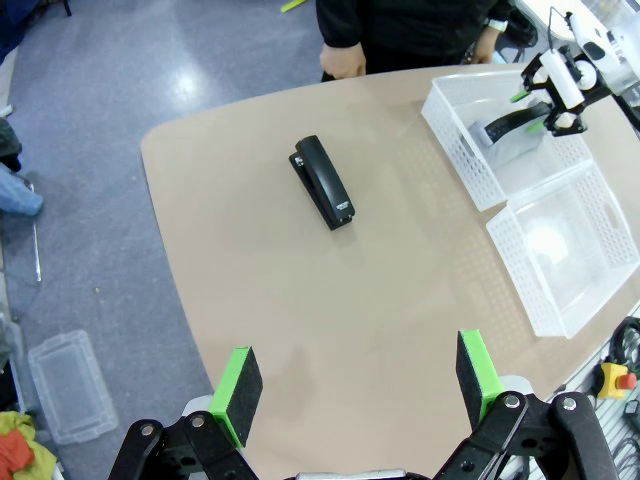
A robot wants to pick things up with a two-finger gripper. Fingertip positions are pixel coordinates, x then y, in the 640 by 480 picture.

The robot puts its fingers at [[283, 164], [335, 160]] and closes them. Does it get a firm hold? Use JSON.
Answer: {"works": true}

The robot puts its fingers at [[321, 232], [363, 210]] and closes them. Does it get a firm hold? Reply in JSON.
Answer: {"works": false, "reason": "off_balance"}

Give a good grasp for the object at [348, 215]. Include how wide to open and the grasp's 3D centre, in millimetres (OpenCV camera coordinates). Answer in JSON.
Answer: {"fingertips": [[302, 197], [338, 169]], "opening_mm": 66, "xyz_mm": [-1, -80, 459]}

